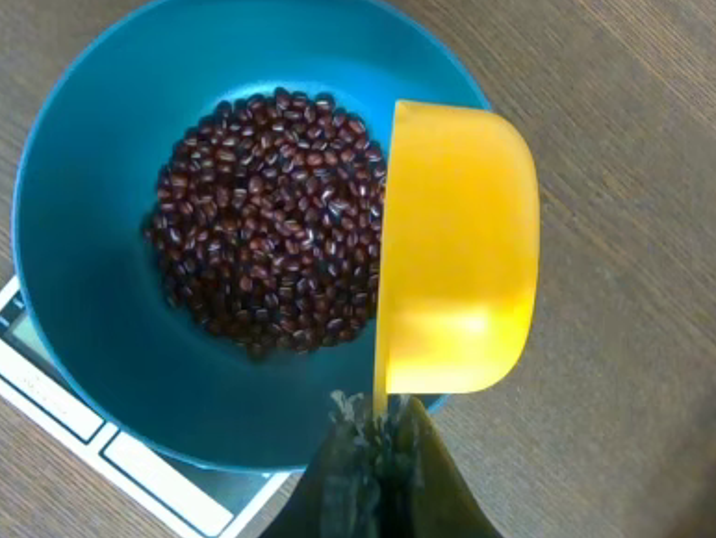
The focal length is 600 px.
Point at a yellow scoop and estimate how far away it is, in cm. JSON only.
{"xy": [459, 264], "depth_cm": 9.3}
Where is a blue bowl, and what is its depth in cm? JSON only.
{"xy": [243, 36], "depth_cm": 23.2}
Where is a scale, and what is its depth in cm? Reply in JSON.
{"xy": [203, 501], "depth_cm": 27.5}
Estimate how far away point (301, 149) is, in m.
0.26
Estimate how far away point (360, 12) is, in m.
0.22
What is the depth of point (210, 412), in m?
0.22
